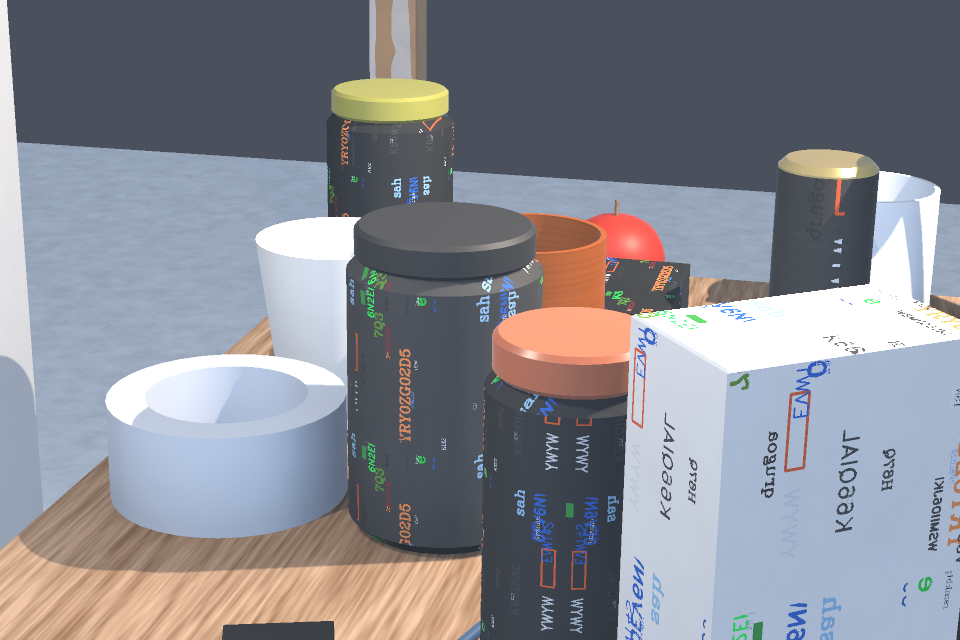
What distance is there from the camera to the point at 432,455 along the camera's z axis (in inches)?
28.85

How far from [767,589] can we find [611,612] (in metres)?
0.096

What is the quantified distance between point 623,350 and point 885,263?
0.500 m

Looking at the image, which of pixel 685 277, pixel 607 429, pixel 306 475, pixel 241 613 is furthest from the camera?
pixel 685 277

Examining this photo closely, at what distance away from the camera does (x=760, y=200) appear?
5.231 m

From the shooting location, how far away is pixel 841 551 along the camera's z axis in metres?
0.514

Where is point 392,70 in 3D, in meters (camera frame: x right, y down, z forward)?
(-0.175, -0.498, 3.418)

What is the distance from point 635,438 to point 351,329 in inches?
9.37

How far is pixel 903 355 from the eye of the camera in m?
0.502

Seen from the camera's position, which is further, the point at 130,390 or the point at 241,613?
the point at 130,390

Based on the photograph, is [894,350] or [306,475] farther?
[306,475]

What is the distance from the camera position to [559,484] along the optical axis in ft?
1.885

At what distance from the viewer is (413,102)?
39.60 inches

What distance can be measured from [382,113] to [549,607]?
47.7 centimetres

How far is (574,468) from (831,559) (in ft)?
0.317

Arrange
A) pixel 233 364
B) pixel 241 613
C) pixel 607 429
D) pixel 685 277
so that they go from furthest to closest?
pixel 685 277 → pixel 233 364 → pixel 241 613 → pixel 607 429

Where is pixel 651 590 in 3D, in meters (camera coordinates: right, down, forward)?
(0.053, 0.084, 0.534)

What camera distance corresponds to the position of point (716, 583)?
0.498 metres

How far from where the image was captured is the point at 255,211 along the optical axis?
5021mm

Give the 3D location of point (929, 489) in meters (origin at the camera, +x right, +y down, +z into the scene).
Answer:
(0.137, 0.052, 0.522)

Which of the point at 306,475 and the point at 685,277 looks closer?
the point at 306,475

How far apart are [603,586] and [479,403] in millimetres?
158

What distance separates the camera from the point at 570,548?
1.907ft
